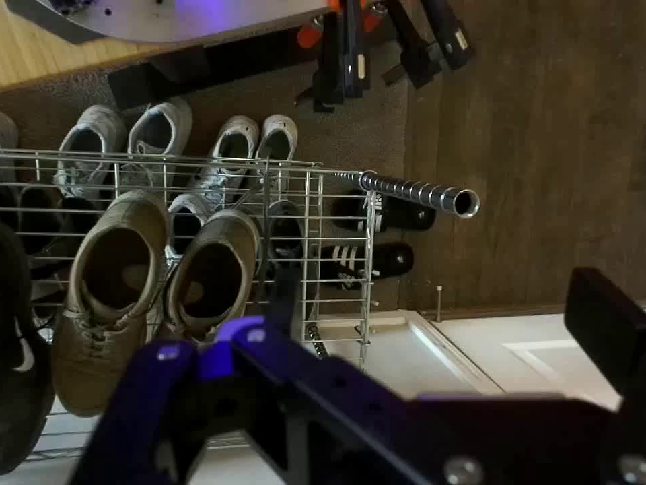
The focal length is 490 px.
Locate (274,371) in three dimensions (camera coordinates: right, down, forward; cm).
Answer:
(-1.0, 2.7, 10.2)

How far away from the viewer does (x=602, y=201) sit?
138.1 centimetres

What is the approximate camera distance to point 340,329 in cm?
121.1

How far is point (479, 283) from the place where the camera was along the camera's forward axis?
53.37 inches

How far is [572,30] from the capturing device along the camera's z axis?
49.68 inches

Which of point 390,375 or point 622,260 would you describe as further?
point 622,260

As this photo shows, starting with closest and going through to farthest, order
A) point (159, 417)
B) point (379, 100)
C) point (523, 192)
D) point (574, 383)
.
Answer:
point (159, 417) < point (574, 383) < point (379, 100) < point (523, 192)

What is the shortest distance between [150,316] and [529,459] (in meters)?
0.589

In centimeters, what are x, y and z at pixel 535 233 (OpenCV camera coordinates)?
(59.8, -2.6, 136.1)

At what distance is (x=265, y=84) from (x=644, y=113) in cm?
105.8

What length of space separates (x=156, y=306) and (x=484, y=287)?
0.998 m

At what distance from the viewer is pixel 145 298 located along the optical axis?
22.61 inches

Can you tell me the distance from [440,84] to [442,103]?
4.6 cm

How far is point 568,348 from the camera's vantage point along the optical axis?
113.6 cm

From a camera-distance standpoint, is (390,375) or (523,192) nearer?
(390,375)

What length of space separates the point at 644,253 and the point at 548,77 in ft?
2.038

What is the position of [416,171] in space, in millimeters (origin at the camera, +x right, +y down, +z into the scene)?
(242, -183, 1261)

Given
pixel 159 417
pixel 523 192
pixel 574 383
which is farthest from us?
pixel 523 192

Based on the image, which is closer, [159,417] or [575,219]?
[159,417]

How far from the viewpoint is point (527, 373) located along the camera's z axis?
1017 millimetres

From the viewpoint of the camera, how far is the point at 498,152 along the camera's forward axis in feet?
4.243

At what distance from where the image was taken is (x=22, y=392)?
56.4 cm

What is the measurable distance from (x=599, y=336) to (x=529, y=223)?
4.314 ft
